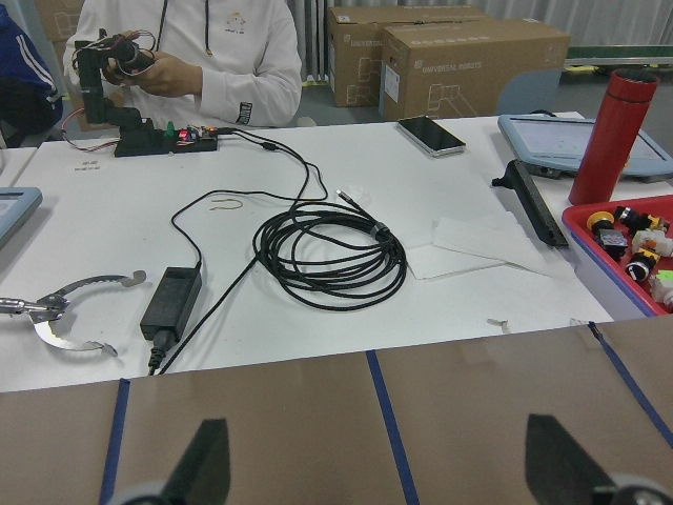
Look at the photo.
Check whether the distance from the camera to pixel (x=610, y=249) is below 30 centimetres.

No

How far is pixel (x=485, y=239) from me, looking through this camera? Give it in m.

0.758 metres

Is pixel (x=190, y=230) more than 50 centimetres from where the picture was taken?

Yes

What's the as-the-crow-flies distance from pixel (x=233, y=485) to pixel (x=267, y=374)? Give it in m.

0.108 metres

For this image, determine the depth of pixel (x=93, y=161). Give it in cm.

94.0 centimetres

